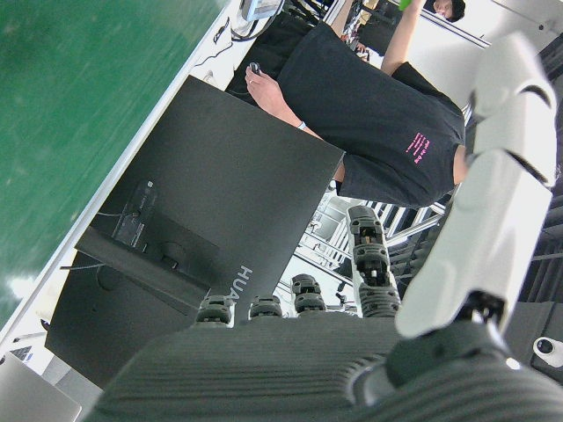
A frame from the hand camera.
Question: Give the depth of the surface at (66,32) relative to the camera.
(A) 7.4 cm (B) 16.2 cm
Answer: B

Question: What's the depth of the surface at (145,394) in this frame?
(A) 12.8 cm (B) 8.5 cm
Answer: B

Question: Say the depth of the surface at (76,266).
(A) 48.7 cm (B) 68.3 cm
Answer: B

Question: Is the surface at (300,224) set back farther from the camera than the surface at (339,90)?
(A) Yes (B) No
Answer: B

Question: Could you estimate how far the surface at (440,245) is from the camera?
(A) 19.6 cm (B) 9.5 cm
Answer: B

Question: Please tell me the depth of the surface at (425,290) as seen from the camera.
(A) 17.1 cm (B) 9.0 cm
Answer: B

